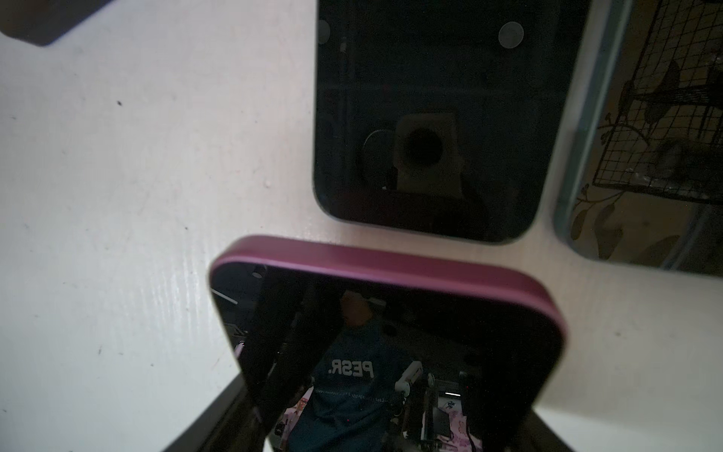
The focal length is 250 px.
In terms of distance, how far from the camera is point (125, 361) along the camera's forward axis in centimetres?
13.1

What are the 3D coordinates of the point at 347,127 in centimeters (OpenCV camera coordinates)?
(-0.7, -2.7, 8.0)

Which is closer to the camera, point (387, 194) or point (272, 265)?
point (272, 265)

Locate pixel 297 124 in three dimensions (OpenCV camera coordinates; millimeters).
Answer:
(-26, -31, 89)

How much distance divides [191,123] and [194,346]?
96 mm

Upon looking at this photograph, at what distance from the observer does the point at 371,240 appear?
3.69 inches

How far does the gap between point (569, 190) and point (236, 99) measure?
0.367ft

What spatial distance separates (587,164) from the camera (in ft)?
0.230

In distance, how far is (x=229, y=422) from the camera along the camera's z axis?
0.059 m

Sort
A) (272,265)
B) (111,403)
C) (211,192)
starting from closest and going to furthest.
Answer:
1. (272,265)
2. (211,192)
3. (111,403)

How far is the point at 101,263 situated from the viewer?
11.9 centimetres

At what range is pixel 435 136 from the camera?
76mm

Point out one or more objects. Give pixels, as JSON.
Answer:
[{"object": "phone", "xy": [391, 332]}]

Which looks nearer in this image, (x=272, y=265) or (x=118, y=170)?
(x=272, y=265)

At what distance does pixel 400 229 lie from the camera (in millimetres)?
84

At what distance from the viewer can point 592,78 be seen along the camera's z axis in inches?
2.69

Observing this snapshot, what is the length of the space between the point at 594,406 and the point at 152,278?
7.32 inches

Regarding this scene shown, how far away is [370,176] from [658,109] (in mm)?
76
